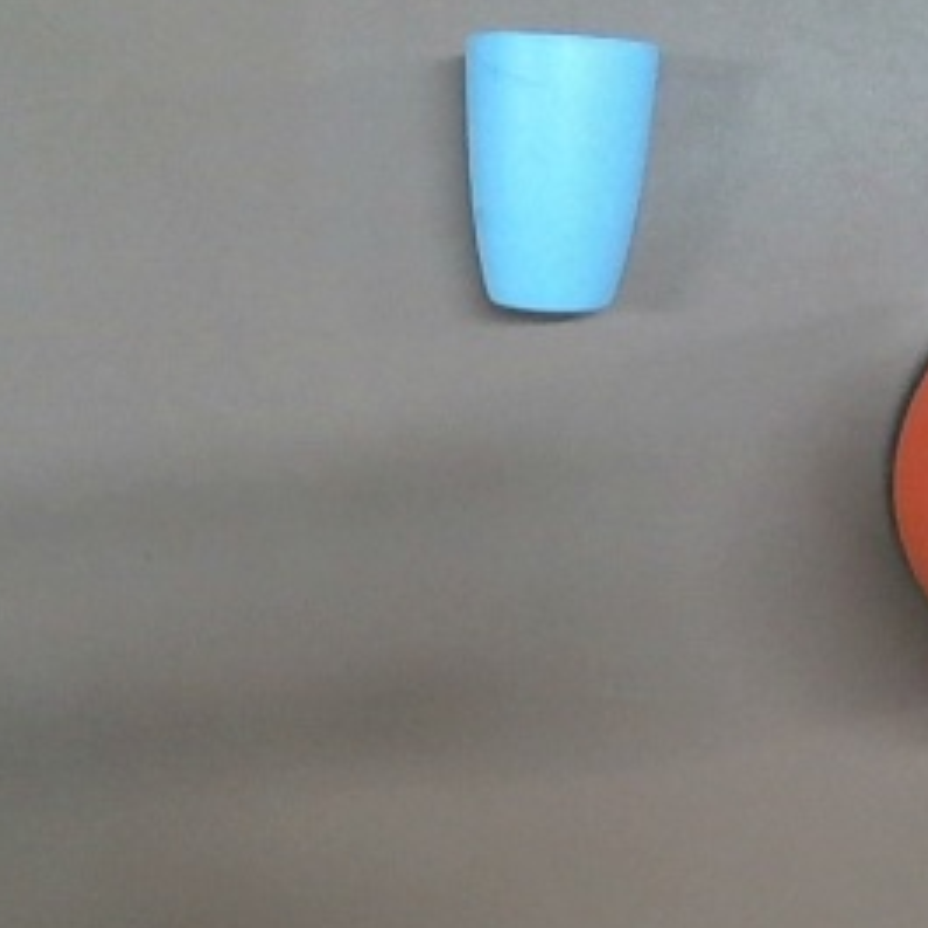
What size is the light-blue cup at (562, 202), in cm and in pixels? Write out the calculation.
Real span ~ 10.8 cm
Opposite edges: (562, 33), (562, 313)
Span in pixels = 313 - 33 = 280 px
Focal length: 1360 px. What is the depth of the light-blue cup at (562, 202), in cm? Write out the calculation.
Distance from the camera = focal length * real span / span in pixels = 1360 * 10.8 / 280 = 52.5 cm
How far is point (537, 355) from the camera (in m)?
0.609
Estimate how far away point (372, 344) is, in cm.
60.9
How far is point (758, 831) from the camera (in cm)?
65.8
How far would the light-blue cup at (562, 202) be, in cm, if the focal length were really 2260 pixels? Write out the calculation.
Distance from the camera = focal length * real span / span in pixels = 2260 * 10.8 / 280 = 87.2 cm
